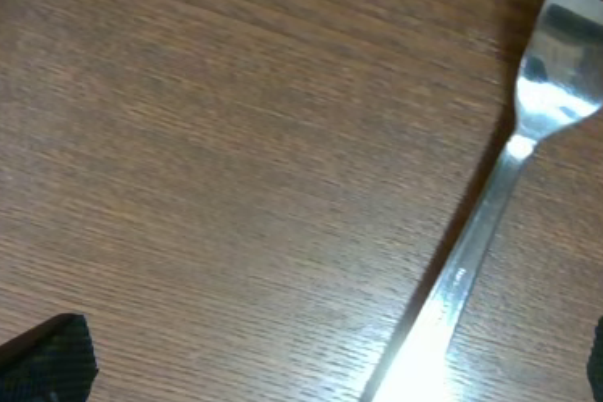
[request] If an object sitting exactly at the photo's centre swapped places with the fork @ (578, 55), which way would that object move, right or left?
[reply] right
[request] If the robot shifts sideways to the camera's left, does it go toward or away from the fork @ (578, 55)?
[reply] away from
